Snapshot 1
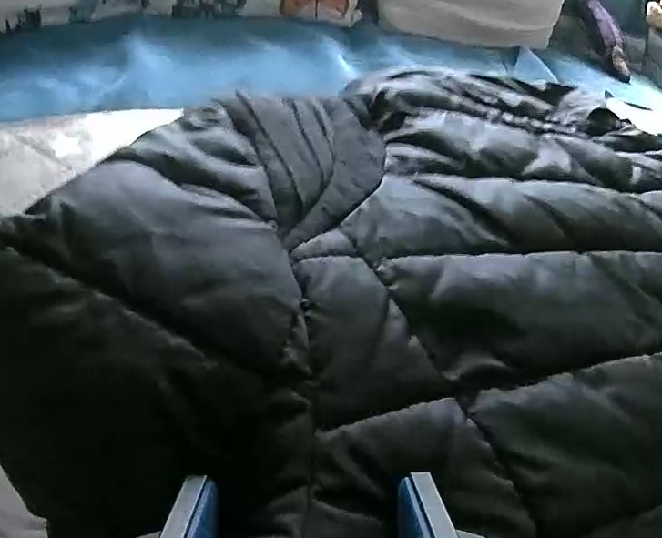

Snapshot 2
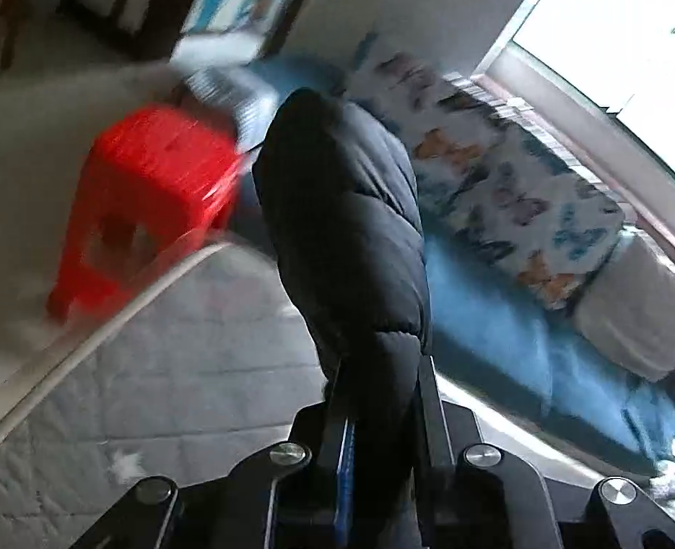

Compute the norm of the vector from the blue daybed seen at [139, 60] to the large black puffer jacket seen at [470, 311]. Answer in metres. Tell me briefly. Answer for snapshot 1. Looks like 1.139 meters.
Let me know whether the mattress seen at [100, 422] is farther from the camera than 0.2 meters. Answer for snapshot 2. yes
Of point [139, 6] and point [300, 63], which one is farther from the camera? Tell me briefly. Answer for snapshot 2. The farther one is point [139, 6].
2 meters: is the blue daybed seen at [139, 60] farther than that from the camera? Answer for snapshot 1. no
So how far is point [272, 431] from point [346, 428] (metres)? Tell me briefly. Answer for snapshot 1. About 0.016 meters, straight-line.
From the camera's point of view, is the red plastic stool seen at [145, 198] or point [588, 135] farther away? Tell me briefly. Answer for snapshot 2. Looks like point [588, 135].
